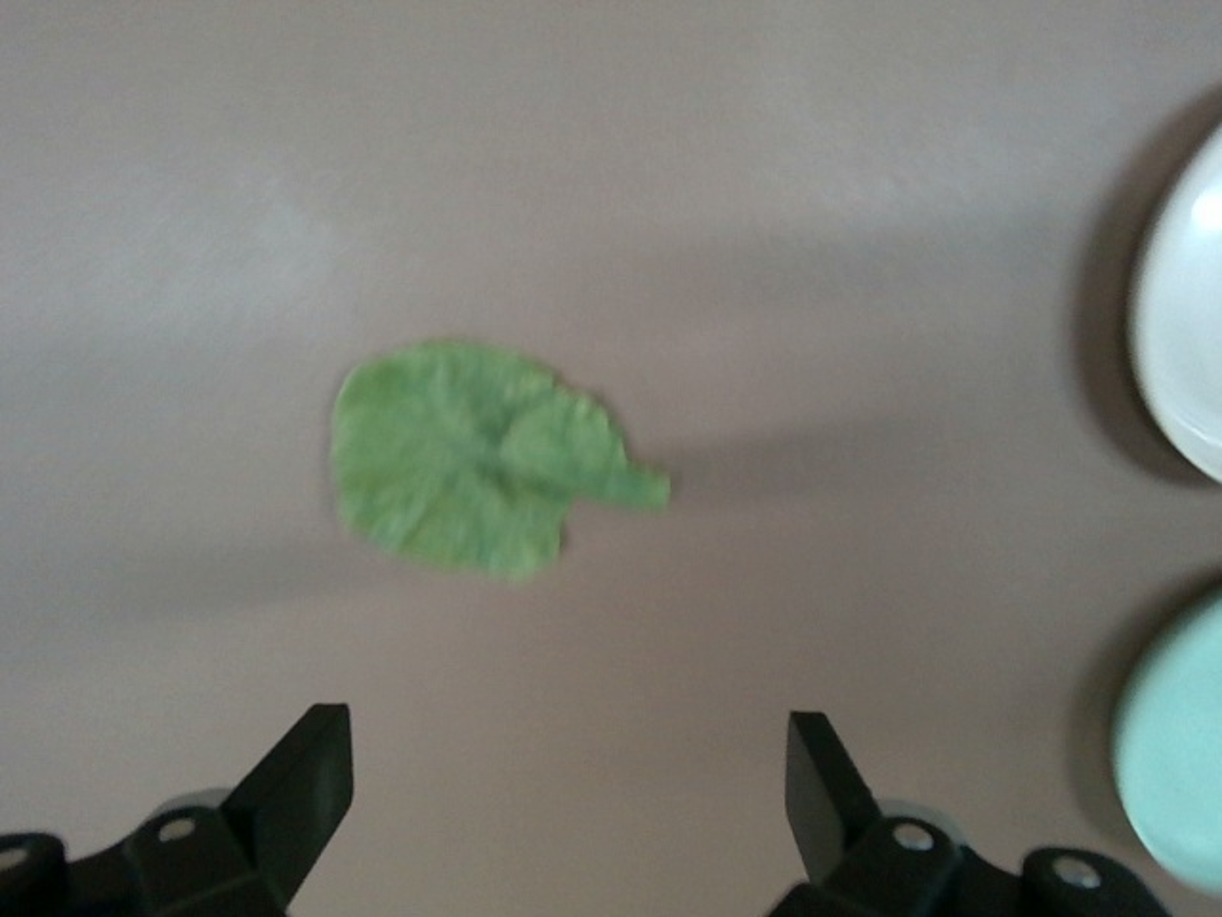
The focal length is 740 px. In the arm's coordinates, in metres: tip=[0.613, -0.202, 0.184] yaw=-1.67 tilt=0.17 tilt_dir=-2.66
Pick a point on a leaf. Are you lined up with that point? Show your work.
Leaf: at (464, 453)
Where the gripper would land: (557, 513)
Offset right in the image ~ -0.040 m
Offset up in the image ~ 0.030 m
Image right, in the arm's axes = (cos(yaw), sin(yaw)) = (cos(-1.67), sin(-1.67)) = (-0.099, -0.995)
Image up, in the arm's axes = (-sin(yaw), cos(yaw)) = (0.995, -0.099)
Move = offset right * image right + offset up * image up = -0.040 * (-0.099, -0.995) + 0.030 * (0.995, -0.099) = (0.034, 0.037) m
New position = tip + move = (0.613, -0.202) + (0.034, 0.037) = (0.647, -0.165) m
Length of the move = sqrt(0.034**2 + 0.037**2) = 0.050 m
Lined up (within 0.02 m)? 0.050 >= 0.02, so no
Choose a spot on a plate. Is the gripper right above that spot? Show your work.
Plate: at (1177, 285)
Where the gripper would land: (557, 513)
Offset right in the image ~ 0.284 m
Offset up in the image ~ 0.099 m
Image right, in the arm's axes = (cos(yaw), sin(yaw)) = (cos(-1.67), sin(-1.67)) = (-0.099, -0.995)
Image up, in the arm's axes = (-sin(yaw), cos(yaw)) = (0.995, -0.099)
Move = offset right * image right + offset up * image up = 0.284 * (-0.099, -0.995) + 0.099 * (0.995, -0.099) = (0.070, -0.292) m
New position = tip + move = (0.613, -0.202) + (0.070, -0.292) = (0.683, -0.494) m
Length of the move = sqrt(0.070**2 + (-0.292)**2) = 0.300 m
Lined up (within 0.02 m)? 0.300 >= 0.02, so no
